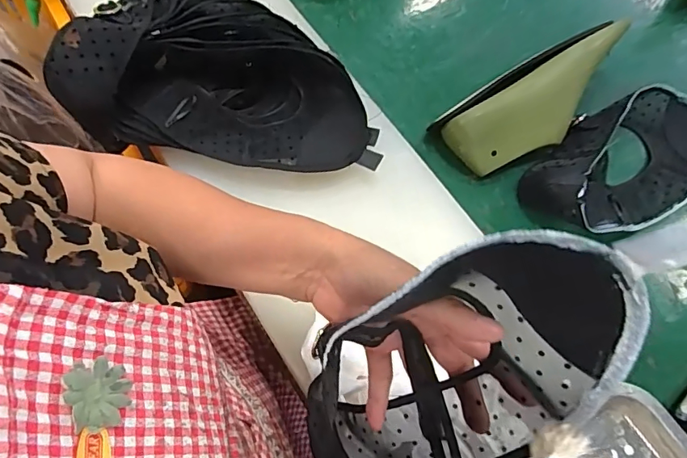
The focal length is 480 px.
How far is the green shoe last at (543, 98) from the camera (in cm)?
56.6
